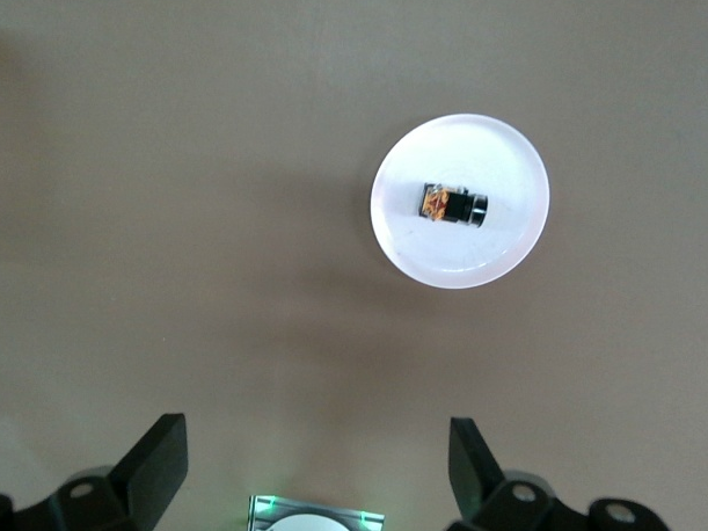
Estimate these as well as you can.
Query: the depth at the point at x=379, y=193? Answer in centimetres.
Result: 47.9
Query: the depth at the point at x=175, y=92? Answer in centimetres.
Result: 46.8
Query: the depth at the point at x=205, y=33? Answer in centimetres.
Result: 44.8
Query: the depth at the point at x=265, y=313? Answer in centimetres.
Result: 54.5
Query: the depth at the point at x=424, y=255? Answer in centimetres.
Result: 50.5
Query: the depth at the point at x=86, y=204? Answer in centimetres.
Result: 51.4
Query: Camera distance of the point at x=71, y=391? Answer in centimetres.
Result: 60.1
